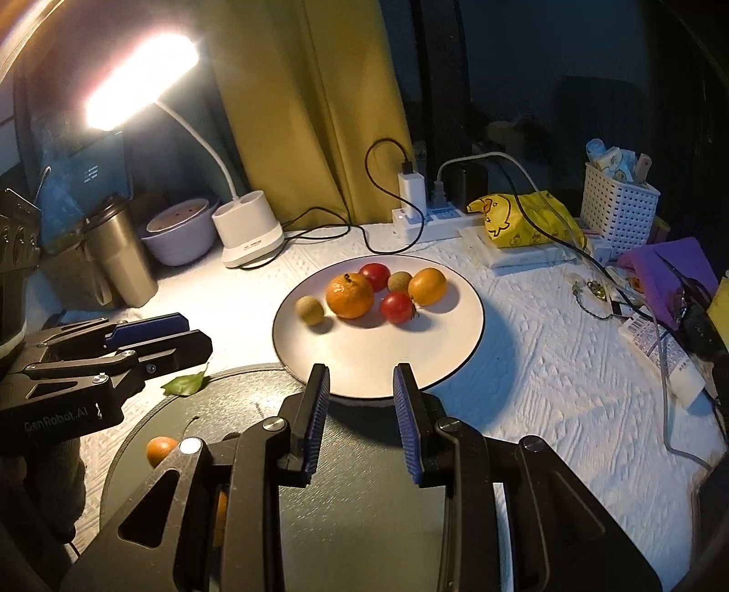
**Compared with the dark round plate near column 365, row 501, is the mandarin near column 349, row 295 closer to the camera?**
no

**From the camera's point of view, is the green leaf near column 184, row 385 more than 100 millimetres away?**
yes

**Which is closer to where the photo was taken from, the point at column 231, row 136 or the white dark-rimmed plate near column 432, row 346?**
the white dark-rimmed plate near column 432, row 346

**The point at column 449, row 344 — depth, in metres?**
0.219 metres

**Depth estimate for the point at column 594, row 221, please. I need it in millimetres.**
284 millimetres

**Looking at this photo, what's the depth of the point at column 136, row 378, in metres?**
0.094 metres

